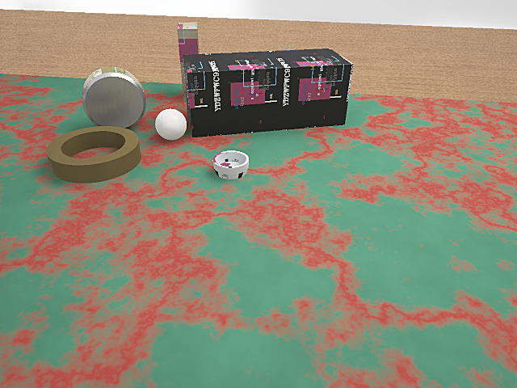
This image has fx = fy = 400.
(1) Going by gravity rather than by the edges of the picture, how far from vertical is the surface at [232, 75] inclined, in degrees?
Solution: 0°
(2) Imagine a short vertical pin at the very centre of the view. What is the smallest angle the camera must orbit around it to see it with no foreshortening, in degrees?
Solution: 34°
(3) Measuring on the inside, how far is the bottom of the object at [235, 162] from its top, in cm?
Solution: 1.3 centimeters
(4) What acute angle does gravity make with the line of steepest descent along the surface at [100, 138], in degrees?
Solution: 0°
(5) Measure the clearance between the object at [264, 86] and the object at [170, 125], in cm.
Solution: 0.6 centimeters
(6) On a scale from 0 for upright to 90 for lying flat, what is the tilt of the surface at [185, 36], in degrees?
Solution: 0°
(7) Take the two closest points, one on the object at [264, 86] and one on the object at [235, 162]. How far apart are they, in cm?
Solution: 8.3 centimeters
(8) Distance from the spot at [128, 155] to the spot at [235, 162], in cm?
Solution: 12.9 centimeters
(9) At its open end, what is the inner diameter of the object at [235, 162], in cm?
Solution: 3.8 centimeters
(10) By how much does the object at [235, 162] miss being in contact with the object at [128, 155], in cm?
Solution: 9.8 centimeters
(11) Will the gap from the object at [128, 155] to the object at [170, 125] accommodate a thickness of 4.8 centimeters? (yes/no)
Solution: No
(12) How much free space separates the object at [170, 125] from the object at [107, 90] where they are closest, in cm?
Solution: 3.6 centimeters
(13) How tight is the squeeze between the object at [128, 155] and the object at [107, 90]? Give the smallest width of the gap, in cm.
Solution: 2.8 centimeters
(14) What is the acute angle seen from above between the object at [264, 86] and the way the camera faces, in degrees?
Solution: 77°
